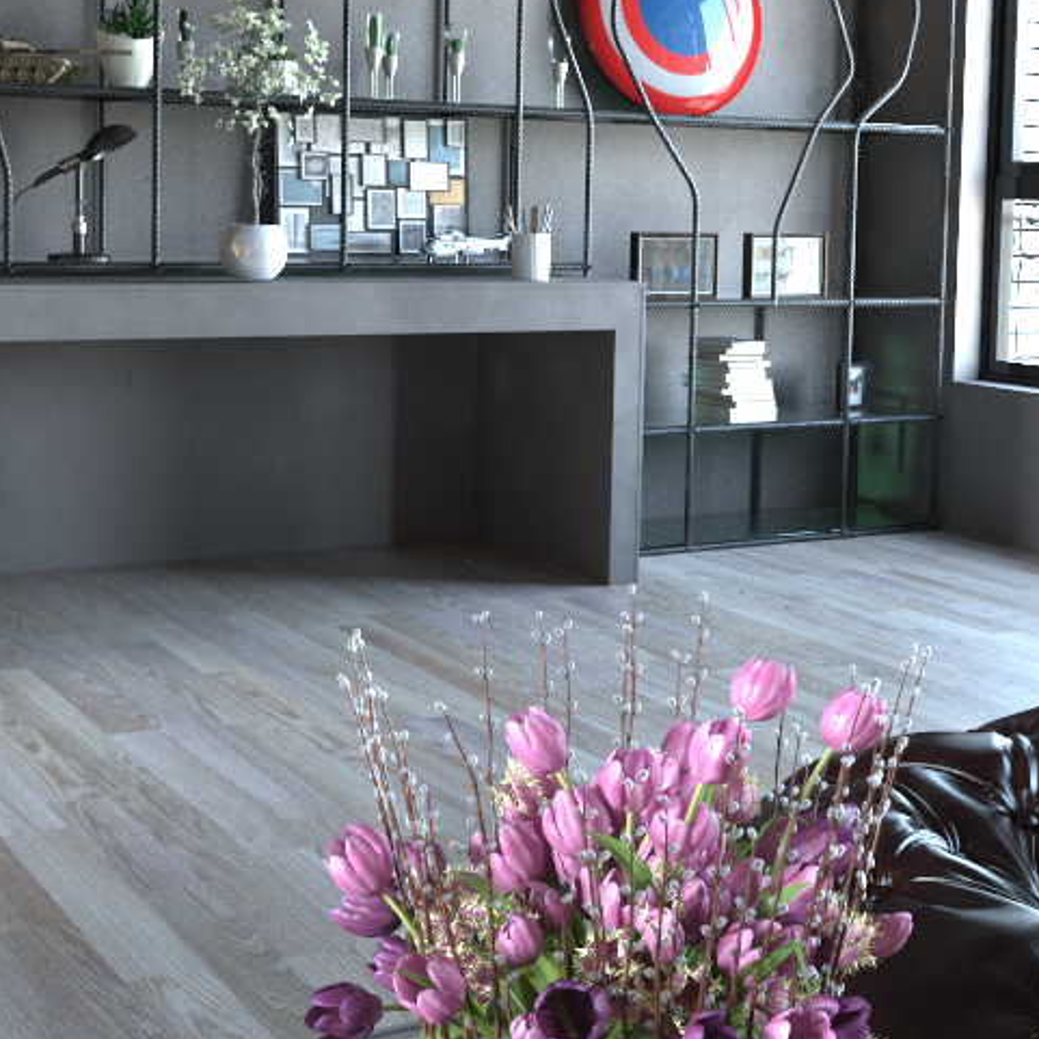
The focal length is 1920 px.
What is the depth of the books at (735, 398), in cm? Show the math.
Edges: (695, 399), (773, 395)
Actual size ≈ 26.0 cm
Size in the image = √((773 - 695)² + (399 - 395)²) = 78 px
Distance from the camera = focal length × actual size / size in the image = 1920 × 26.0 / 78 = 640.0 cm
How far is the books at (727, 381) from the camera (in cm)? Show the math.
Edges: (694, 382), (771, 381)
Actual size ≈ 25.5 cm
Size in the image = √((771 - 694)² + (382 - 381)²) = 77 px
Distance from the camera = focal length × actual size / size in the image = 1920 × 25.5 / 77 = 635.8 cm
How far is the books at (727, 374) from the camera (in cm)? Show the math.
Edges: (695, 373), (767, 373)
Actual size ≈ 24.0 cm
Size in the image = 767 - 695 = 72 px
Distance from the camera = focal length × actual size / size in the image = 1920 × 24.0 / 72 = 640.0 cm
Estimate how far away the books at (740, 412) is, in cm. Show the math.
Edges: (695, 412), (776, 412)
Actual size ≈ 27.2 cm
Size in the image = 776 - 695 = 81 px
Distance from the camera = focal length × actual size / size in the image = 1920 × 27.2 / 81 = 644.7 cm
